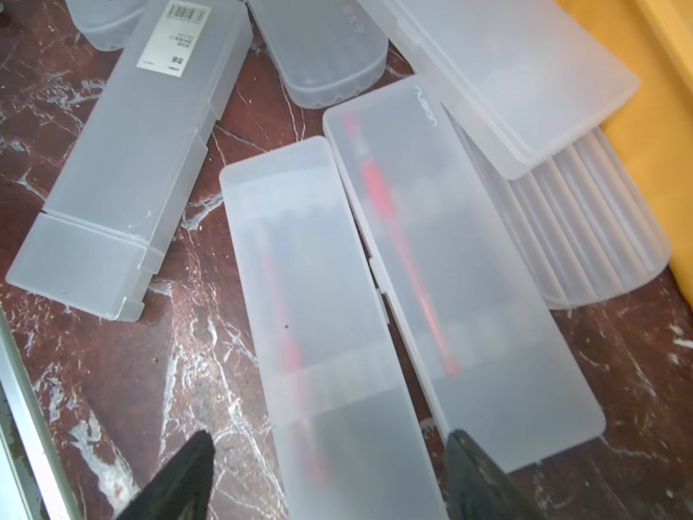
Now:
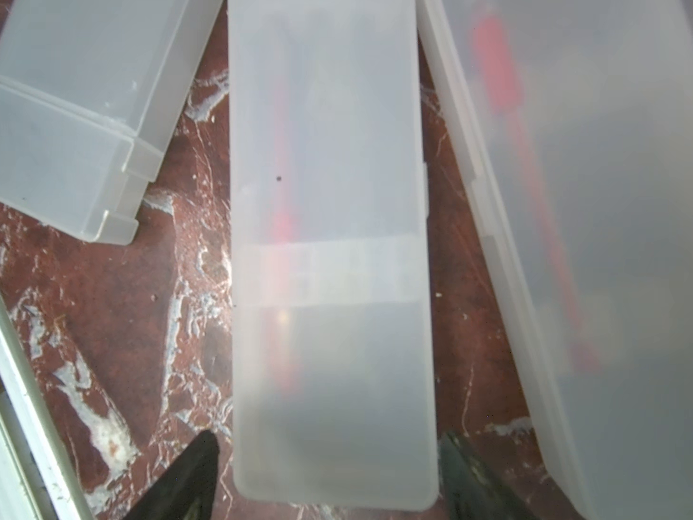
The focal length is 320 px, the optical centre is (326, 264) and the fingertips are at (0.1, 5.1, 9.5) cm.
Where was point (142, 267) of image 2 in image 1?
[146, 337]
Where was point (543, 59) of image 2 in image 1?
[404, 184]
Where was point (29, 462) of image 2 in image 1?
[40, 518]
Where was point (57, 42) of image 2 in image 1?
[95, 187]
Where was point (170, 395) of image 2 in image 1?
[167, 437]
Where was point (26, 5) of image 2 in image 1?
[74, 165]
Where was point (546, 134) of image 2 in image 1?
[411, 228]
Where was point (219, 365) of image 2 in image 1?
[206, 408]
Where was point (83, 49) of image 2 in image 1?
[114, 191]
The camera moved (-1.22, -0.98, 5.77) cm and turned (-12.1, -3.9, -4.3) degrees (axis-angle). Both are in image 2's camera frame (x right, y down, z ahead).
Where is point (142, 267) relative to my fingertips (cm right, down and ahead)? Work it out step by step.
Match in image 1: (146, 337)
Lens distortion: small
Without the rotation = (146, 337) rotated by (12.1, 3.9, 4.3) degrees = (175, 255)
Shift in x = 175 - 142 = 33 px
Pixels from centre = 175 - 326 = -151 px
Depth = (focal length * move right - pixels from centre * move ahead) / shift = (320 * (-1.22) - (-151) * 5.77) / 33 = (-390.4 - (-871.27)) / 33 = 480.87 / 33 = 14.6 cm
Right of the camera = (x - centre x) * depth / focal length = (142 - 326) * 14.6 / 320 = -8.4 cm
Down from the camera = (y - centre y) * depth / focal length = (267 - 264) * 14.6 / 320 = 0.1 cm
From the fingertips = (right, down, depth) - fingertips = (-8.4, 0.1, 14.6) - (0.1, 5.1, 9.5) = (-8.5, -5.0, 5.1) cm
Between the fingers? no
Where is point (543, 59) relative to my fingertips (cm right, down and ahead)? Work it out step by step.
Match in image 1: (404, 184)
Lens distortion: small
Without the rotation = (404, 184) rotated by (12.1, 3.9, 4.3) degrees = (444, 112)
Shift in x = 444 - 543 = -99 px
Pixels from centre = 444 - 326 = 118 px
Depth = (focal length * move right - pixels from centre * move ahead) / shift = (320 * (-1.22) - 118 * 5.77) / (-99) = (-390.4 - 680.86) / (-99) = -1071.26 / (-99) = 10.8 cm
Right of the camera ~ 7.4 cm
Down from the camera ~ -6.5 cm
From the fingertips = (right, down, depth) - fingertips = (7.4, -6.5, 10.8) - (0.1, 5.1, 9.5) = (7.3, -11.6, 1.3) cm
Between the fingers? no
